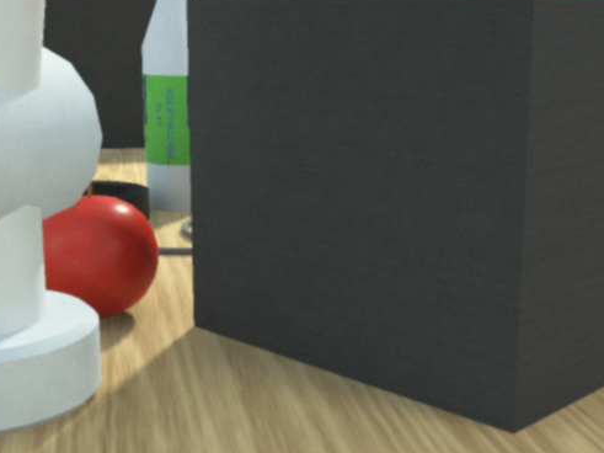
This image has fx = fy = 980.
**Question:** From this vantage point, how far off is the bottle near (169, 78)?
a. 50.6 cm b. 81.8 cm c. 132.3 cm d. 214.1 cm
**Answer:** b.

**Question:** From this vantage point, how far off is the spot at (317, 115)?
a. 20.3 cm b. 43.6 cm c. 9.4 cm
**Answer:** b.

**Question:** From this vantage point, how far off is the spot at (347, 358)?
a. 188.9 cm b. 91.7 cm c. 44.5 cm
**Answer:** c.

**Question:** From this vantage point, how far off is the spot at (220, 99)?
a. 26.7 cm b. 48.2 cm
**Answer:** b.

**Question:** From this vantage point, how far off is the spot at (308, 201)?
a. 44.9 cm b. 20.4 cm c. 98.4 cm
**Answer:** a.

